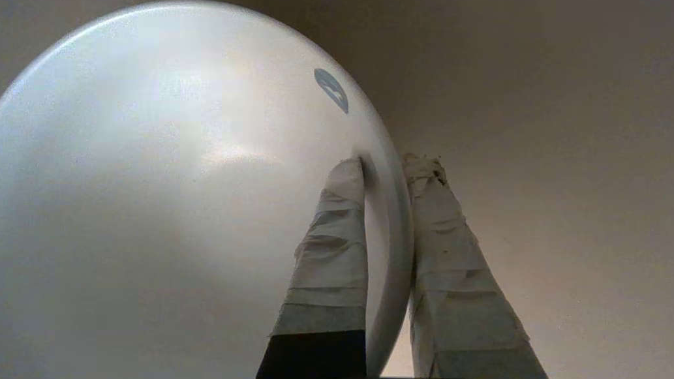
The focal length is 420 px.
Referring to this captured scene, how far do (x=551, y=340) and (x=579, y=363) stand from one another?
1.1 cm

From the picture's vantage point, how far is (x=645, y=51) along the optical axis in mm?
132

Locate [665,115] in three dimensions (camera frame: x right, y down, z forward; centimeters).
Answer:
(10.5, -2.4, 12.9)

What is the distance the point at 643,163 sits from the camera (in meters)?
0.130

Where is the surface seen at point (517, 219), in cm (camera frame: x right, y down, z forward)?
(5.9, 1.0, 13.6)

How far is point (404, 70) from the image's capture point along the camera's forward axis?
0.146 metres

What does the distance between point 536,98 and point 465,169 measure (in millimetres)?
33

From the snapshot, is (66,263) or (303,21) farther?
(303,21)

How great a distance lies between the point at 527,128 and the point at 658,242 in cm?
5.4

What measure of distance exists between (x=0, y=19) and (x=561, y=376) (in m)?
0.251

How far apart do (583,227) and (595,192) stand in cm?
1.2

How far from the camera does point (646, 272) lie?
12.7 cm

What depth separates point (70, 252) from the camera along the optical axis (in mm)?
123

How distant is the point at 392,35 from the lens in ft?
0.483

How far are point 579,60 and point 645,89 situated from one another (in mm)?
22

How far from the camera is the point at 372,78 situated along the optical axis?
0.148m

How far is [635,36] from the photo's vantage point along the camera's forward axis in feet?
0.436

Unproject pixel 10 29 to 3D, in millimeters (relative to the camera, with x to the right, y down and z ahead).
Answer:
(-134, -66, 175)

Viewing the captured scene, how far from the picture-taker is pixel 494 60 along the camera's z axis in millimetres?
140
